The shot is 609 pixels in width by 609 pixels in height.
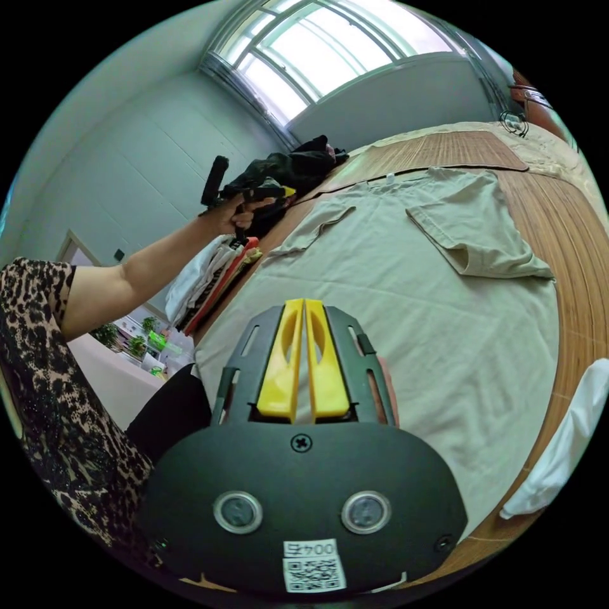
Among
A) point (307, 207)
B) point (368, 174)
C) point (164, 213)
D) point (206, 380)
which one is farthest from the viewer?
point (164, 213)

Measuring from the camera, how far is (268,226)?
2.635ft

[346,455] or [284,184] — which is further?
[284,184]

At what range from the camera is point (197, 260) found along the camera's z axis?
61.0 cm

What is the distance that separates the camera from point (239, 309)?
46.0 centimetres

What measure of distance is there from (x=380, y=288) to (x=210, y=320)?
1.794ft

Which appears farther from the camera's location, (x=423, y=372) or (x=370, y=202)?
(x=370, y=202)

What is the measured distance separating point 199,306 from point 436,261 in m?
0.67

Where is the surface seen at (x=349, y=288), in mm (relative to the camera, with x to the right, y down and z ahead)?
(66, -31, 266)

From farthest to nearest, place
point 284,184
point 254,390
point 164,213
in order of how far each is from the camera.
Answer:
point 164,213
point 284,184
point 254,390

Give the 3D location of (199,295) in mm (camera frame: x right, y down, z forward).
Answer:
(-370, -48, 543)

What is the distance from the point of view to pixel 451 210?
0.717ft

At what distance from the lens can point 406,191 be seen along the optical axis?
324mm

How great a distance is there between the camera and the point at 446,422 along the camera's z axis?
0.334ft

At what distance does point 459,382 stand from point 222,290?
0.67 metres

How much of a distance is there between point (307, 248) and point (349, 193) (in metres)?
0.26

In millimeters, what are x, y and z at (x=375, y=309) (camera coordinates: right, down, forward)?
(87, 1, 217)

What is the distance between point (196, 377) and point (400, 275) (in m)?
0.54

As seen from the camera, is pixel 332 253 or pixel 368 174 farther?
pixel 368 174

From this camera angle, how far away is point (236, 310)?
18.30 inches

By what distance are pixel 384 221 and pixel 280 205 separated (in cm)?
66.4

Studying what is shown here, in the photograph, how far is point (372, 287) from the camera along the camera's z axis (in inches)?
9.48

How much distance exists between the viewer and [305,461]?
4.0cm
